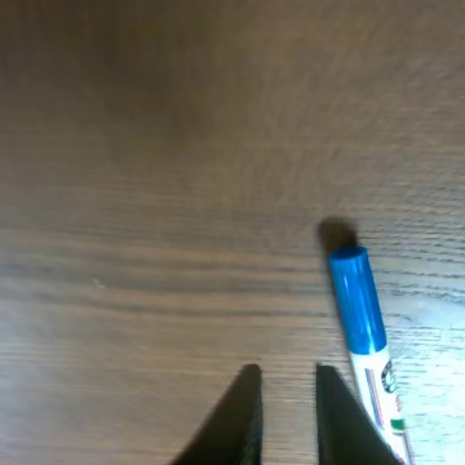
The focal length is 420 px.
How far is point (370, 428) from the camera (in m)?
0.065
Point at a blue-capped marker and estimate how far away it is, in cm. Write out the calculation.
Pixel: (355, 295)
Edge pixels: (351, 361), (388, 353)
Span in pixels = sqrt((388 - 351)^2 + (361 - 353)^2) = 38 px
Physical span: about 1.4 cm
Depth = focal length * physical span / span in pixels = 420 * 1.4 / 38 = 15.5 cm
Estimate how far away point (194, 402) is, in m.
0.178
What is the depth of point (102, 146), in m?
0.148
